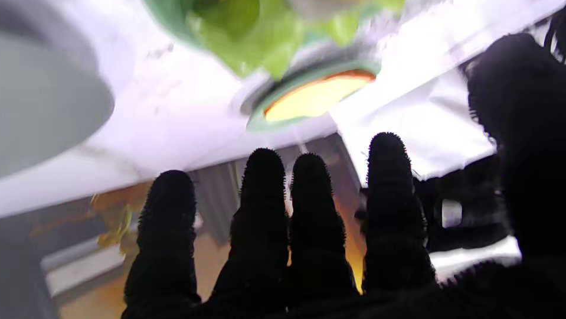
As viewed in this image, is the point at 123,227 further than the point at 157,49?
Yes

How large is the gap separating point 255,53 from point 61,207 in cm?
38.1

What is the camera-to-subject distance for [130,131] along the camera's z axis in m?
0.278

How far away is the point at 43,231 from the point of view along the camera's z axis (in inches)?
17.28

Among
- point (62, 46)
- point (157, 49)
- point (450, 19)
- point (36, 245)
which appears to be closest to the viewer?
point (62, 46)

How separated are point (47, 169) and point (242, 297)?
0.265m

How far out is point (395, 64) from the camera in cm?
46.0

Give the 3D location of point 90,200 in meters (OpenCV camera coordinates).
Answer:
(-0.252, 0.053, 0.445)

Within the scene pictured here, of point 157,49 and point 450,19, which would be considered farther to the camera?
point 450,19

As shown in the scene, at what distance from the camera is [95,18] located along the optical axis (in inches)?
5.77

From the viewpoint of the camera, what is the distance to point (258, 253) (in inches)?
4.19

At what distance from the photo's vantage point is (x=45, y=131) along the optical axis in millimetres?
202

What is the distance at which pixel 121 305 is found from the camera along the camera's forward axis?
1.602 feet

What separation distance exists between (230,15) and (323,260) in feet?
0.341

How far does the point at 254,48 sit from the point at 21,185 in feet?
0.875

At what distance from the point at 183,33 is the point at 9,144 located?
0.462ft

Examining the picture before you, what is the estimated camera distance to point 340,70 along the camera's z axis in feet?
1.104

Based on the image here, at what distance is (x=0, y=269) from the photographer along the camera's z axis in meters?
0.400

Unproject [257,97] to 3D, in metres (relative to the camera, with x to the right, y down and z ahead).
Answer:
(-0.026, -0.064, 0.330)

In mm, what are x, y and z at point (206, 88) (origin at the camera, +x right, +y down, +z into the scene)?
(-61, -58, 261)

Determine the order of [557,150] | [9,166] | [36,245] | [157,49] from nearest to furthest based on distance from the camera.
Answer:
1. [557,150]
2. [157,49]
3. [9,166]
4. [36,245]

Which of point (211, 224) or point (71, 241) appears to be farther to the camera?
point (211, 224)

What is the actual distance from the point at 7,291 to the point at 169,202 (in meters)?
0.418
